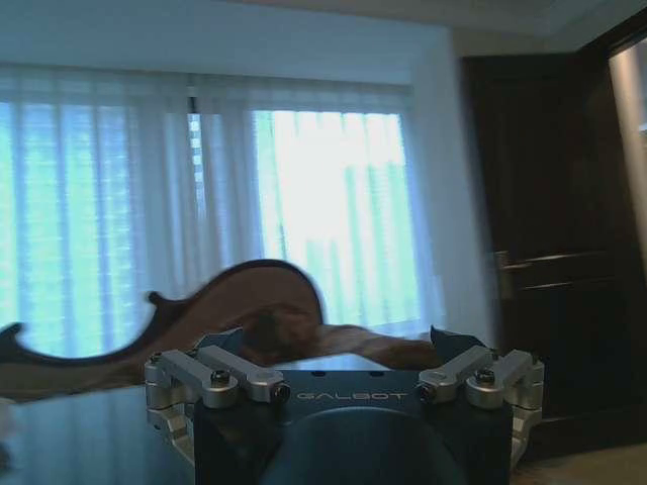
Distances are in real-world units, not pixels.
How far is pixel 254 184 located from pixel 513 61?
1.66 m

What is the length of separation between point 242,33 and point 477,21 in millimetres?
1294

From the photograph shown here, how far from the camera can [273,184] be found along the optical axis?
105.72 inches

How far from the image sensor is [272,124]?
2737mm

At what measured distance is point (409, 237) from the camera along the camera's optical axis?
115.06 inches

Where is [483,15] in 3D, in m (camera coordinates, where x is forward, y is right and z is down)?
(2.184, 0.917, -1.277)

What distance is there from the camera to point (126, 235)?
2.36 meters

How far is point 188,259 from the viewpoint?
2455 millimetres

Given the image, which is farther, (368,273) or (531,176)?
(368,273)

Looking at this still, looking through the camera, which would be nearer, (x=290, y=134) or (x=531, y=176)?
(x=531, y=176)

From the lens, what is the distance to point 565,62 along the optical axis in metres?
2.06

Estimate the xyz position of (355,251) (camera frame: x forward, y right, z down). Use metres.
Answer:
(2.786, 0.255, 0.045)

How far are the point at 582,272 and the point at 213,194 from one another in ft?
6.98

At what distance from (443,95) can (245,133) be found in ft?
4.23

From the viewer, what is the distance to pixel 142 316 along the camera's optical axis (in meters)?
2.28

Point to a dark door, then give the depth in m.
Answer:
[546,231], 1.939 m

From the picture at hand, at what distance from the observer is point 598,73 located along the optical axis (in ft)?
6.79
